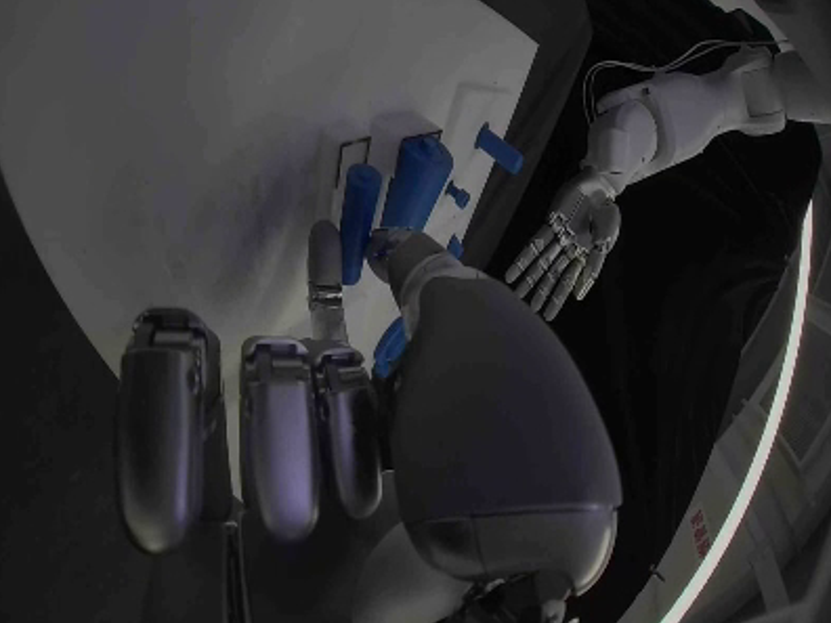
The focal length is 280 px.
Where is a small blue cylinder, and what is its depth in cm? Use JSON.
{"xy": [424, 164], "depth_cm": 13.2}
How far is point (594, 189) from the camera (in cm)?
35.4
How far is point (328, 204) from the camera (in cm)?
13.3
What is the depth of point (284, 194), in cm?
11.7
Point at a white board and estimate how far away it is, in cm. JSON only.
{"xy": [162, 99], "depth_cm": 5.9}
